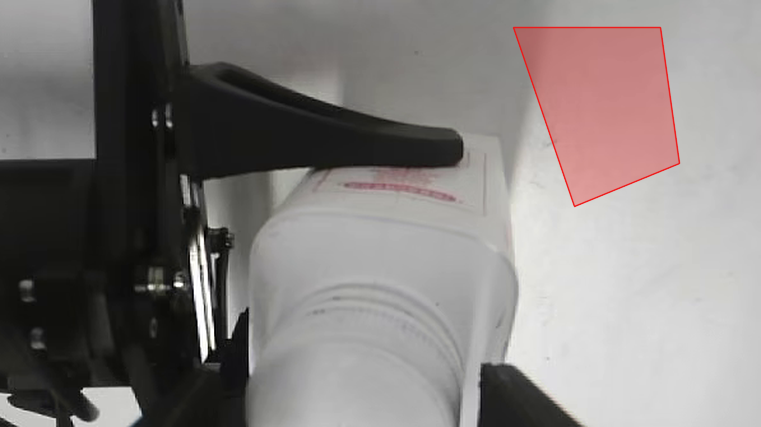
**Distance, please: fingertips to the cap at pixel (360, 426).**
0.006 m

